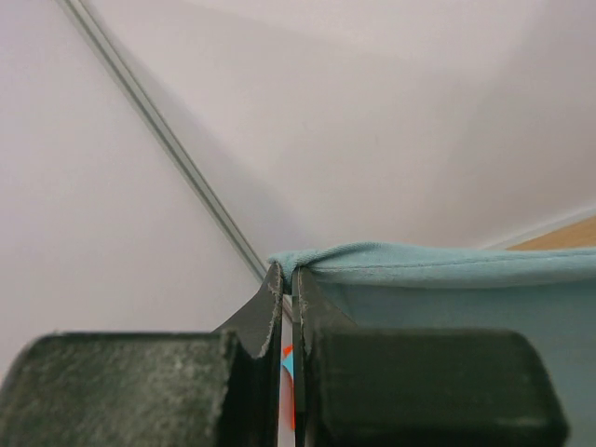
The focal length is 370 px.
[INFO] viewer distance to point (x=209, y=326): 31.4 inches
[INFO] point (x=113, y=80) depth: 27.2 inches
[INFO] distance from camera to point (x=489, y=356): 1.3 inches
